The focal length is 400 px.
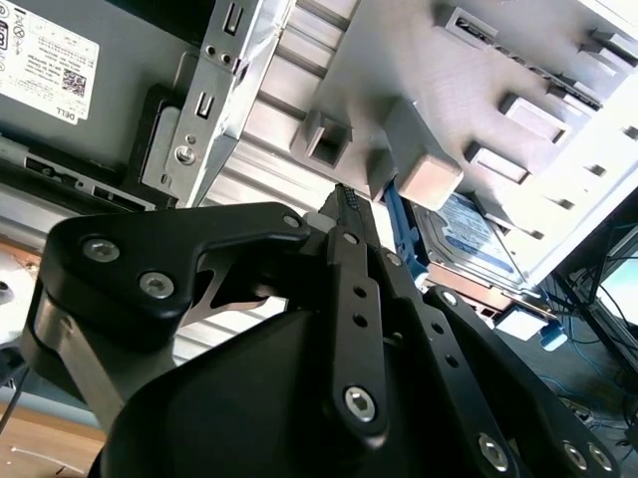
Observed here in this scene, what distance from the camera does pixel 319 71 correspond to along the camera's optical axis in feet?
1.059

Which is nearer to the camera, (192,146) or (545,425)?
(545,425)

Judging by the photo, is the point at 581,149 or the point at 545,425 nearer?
the point at 545,425

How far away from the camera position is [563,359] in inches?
62.93

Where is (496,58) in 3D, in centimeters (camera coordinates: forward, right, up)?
(30.7, 14.1, 14.0)

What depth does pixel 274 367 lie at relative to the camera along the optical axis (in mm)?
72

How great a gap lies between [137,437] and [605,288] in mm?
1546

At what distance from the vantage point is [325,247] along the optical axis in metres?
0.118

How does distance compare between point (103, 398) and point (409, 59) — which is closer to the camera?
point (103, 398)

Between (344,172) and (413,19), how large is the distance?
13.5cm

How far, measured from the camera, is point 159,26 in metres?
0.170

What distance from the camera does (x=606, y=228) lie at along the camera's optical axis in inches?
45.17

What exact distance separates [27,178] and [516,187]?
369 mm

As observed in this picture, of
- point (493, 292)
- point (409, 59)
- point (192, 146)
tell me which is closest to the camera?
point (192, 146)

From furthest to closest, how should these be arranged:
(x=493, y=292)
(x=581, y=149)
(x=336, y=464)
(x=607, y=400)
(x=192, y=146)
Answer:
1. (x=607, y=400)
2. (x=581, y=149)
3. (x=493, y=292)
4. (x=192, y=146)
5. (x=336, y=464)

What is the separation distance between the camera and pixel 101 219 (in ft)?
0.268

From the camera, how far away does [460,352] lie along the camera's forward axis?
88mm

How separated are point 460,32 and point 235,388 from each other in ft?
0.988

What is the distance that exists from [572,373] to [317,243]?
1.952 m

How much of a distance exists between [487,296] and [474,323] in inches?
5.99

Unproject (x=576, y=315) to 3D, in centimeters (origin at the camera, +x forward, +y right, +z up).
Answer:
(107.6, 71.3, -21.7)

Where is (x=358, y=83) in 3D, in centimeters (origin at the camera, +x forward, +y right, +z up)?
(32.2, 3.3, 12.6)

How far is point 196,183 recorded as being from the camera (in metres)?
0.198
